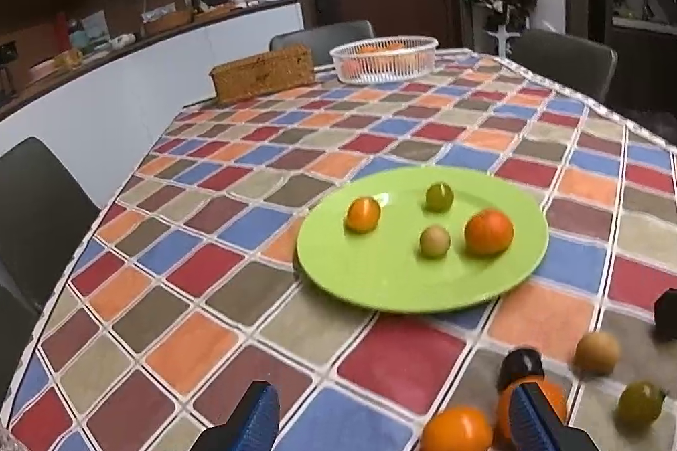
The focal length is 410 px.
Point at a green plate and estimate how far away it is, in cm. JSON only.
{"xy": [378, 269], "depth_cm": 33.6}
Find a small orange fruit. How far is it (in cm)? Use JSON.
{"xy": [489, 230], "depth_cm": 31.8}
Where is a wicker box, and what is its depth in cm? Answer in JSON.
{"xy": [273, 70], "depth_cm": 87.0}
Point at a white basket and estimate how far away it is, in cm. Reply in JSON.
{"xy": [411, 61], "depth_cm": 84.5}
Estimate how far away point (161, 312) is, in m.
0.33
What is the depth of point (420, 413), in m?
0.24
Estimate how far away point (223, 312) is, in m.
0.32
